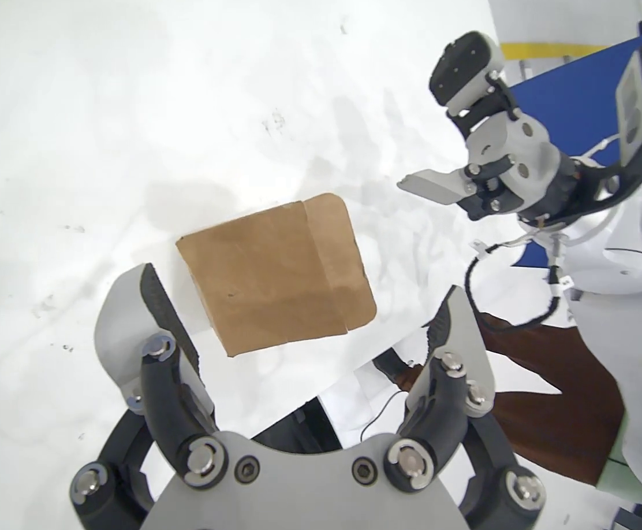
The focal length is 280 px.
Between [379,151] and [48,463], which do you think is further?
[379,151]

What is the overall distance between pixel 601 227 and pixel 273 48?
331mm

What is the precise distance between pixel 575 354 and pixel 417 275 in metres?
0.661

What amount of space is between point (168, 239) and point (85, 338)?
10.1 cm

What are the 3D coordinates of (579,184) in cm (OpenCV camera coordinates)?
(21.1, -6.6, 22.7)

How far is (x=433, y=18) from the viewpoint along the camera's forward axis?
359 millimetres

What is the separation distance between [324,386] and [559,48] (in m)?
2.855

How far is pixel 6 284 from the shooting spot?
17.2 cm

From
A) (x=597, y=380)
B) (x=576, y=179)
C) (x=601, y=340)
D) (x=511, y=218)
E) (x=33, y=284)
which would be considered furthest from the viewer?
(x=597, y=380)

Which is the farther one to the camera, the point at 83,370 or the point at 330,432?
the point at 330,432

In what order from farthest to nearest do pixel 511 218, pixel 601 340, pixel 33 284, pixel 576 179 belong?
pixel 511 218, pixel 601 340, pixel 576 179, pixel 33 284

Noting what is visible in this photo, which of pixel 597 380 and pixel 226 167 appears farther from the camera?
pixel 597 380

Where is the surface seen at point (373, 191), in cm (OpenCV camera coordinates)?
(6.1, -8.5, 32.8)

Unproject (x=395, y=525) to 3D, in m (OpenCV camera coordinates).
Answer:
(0.014, 0.047, 0.047)

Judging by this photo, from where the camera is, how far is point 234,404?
26.0 cm

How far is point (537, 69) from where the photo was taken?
1772mm

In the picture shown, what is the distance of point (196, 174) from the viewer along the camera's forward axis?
233 millimetres

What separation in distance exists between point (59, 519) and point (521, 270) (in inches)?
85.81

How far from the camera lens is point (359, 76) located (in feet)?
1.016

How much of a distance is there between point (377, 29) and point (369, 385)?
3.935ft

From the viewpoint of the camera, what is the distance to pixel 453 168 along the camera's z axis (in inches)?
15.48

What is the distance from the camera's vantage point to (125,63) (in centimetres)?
20.2

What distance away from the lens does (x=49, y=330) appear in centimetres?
18.6
